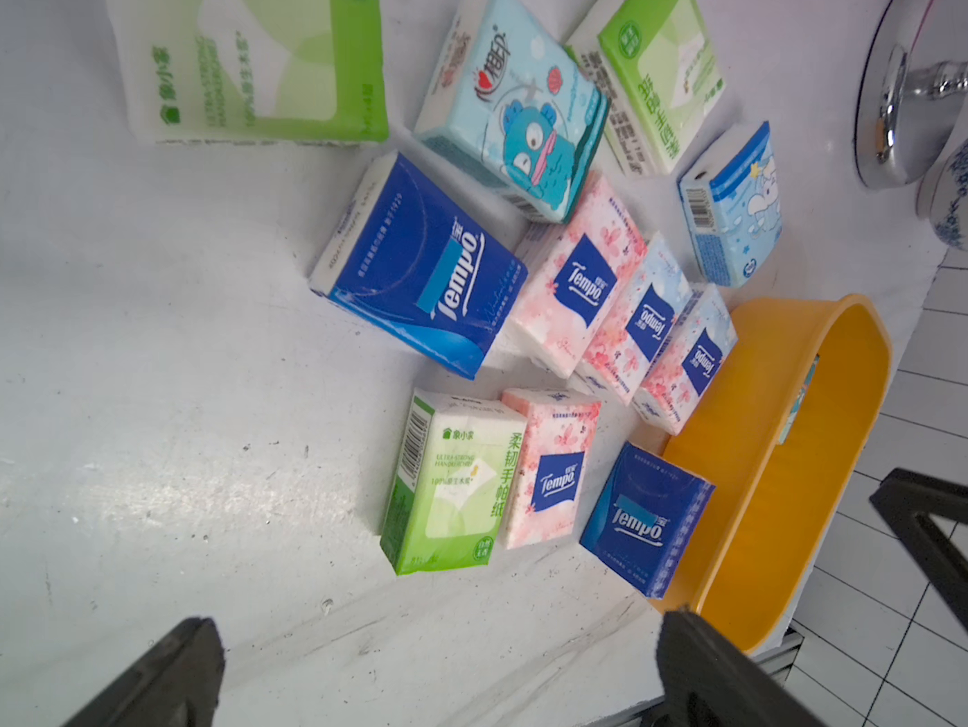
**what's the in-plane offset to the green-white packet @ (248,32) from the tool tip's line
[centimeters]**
4.5cm left, 10.6cm up

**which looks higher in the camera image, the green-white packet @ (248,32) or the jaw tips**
the green-white packet @ (248,32)

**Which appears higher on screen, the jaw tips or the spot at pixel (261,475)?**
the spot at pixel (261,475)

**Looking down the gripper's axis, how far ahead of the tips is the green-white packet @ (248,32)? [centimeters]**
8.5cm

